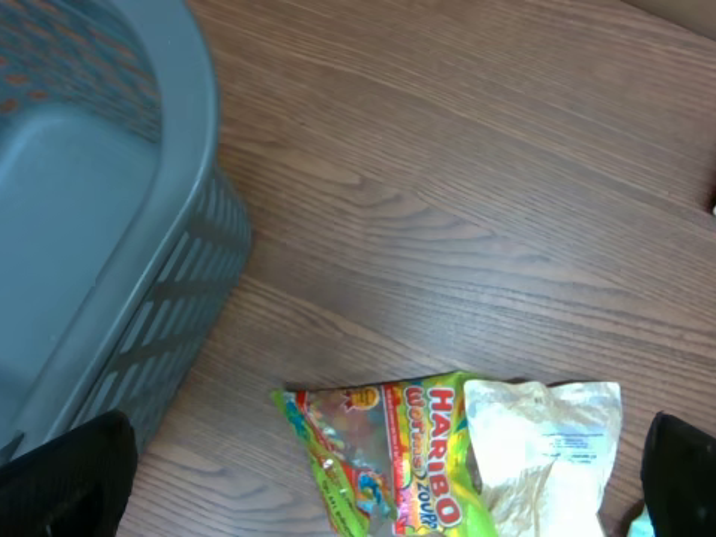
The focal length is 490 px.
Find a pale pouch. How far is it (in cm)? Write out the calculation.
Position in the image: (546, 430)
Opposite edges: (476, 458), (613, 458)
Apparent span = 613 - 476 = 137 px
True span ≈ 11.0 cm
Depth = focal length * true span / apparent span = 490 * 11.0 / 137 = 39.3 cm
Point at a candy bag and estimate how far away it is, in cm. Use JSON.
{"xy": [384, 431], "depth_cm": 39.4}
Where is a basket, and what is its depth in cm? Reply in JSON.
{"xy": [78, 224], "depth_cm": 42.4}
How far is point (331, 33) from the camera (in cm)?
44.9
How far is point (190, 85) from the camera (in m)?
0.17
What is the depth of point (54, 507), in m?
0.07
